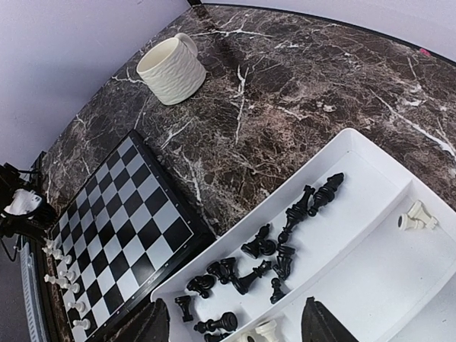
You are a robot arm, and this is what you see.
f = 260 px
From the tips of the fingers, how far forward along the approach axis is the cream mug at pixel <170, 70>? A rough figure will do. I'd say 36 centimeters.
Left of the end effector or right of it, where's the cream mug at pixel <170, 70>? From what I can see, left.
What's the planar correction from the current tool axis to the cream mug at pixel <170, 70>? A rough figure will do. Shift 10 centimeters to the left and 8 centimeters up.
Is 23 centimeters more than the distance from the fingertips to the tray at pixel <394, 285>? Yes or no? yes
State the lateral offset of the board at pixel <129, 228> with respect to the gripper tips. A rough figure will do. 14 centimeters to the left, roughly.
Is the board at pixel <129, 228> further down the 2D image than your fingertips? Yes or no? No.
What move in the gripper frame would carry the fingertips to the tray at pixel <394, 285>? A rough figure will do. In the end effector's own frame, reaching the tray at pixel <394, 285> takes a move of 14 centimeters to the right, 7 centimeters down and 7 centimeters forward.
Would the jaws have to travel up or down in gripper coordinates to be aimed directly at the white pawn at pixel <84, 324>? Move the gripper down.
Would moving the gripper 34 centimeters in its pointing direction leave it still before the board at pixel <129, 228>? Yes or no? no
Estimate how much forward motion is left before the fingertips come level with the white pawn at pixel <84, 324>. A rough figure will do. 11 centimeters forward.
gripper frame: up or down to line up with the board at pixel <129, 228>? For pointing at the board at pixel <129, 228>, the required vertical shift in the gripper's own frame is down.
